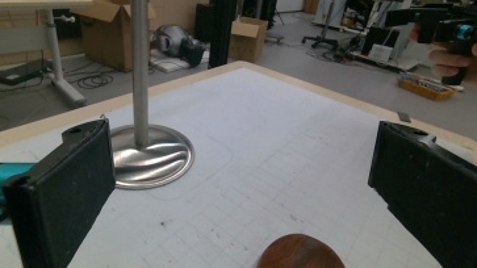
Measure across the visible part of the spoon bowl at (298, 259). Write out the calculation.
Actual size ~ 7.2 cm
Edge pixels: (260, 254), (337, 254)
Size in the image = 337 - 260 = 77 px
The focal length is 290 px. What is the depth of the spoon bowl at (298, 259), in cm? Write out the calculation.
Depth = focal length * actual size / size in the image = 290 * 7.2 / 77 = 27.1 cm
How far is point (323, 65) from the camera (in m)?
3.030
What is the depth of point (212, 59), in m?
1.642
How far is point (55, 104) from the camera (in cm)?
176.1
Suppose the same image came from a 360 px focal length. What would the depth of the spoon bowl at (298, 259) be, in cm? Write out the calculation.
Depth = focal length * actual size / size in the image = 360 * 7.2 / 77 = 33.7 cm
